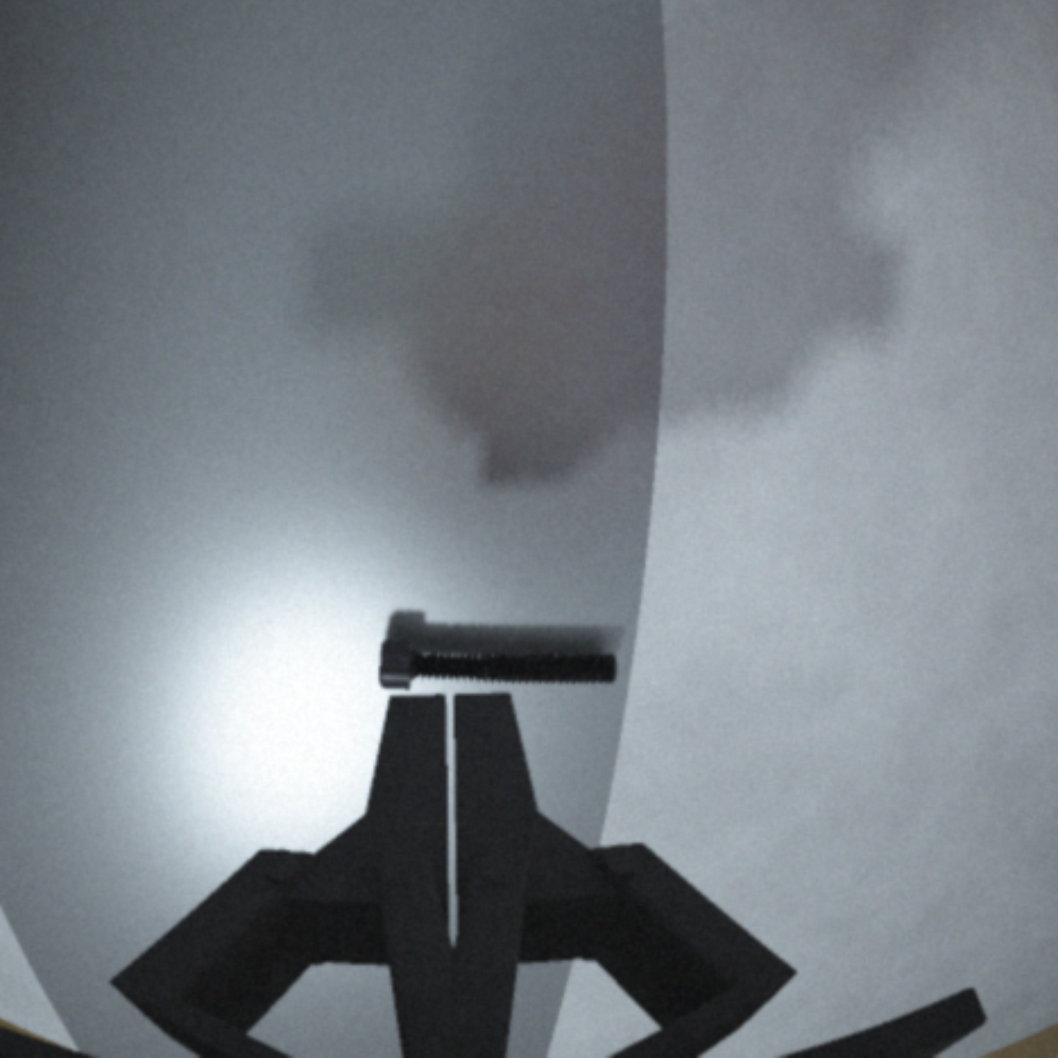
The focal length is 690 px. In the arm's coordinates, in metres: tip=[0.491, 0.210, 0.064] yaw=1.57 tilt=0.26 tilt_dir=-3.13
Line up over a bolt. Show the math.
Bolt: pixel (490, 667)
Going straight down, the gripper lands at: (449, 604)
Gap right in the image ≈ 0.010 m
Gap up in the image ≈ -0.013 m
Image right, in the arm's axes = (cos(yaw), sin(yaw)) = (cos(1.57), sin(1.57)) = (0.001, 1.000)
Image up, in the arm's axes = (-sin(yaw), cos(yaw)) = (-1.000, 0.001)
Move = gap right × image right + gap up × image up = 0.010 × (0.001, 1.000) + (-0.013) × (-1.000, 0.001) = (0.013, 0.010) m
New position = tip + move = (0.491, 0.210) + (0.013, 0.010) = (0.504, 0.220) m
Distance to move = √(0.013² + 0.010²) = 0.016 m
Lined up to begin with (within 0.02 m)? 0.016 < 0.02, so yes
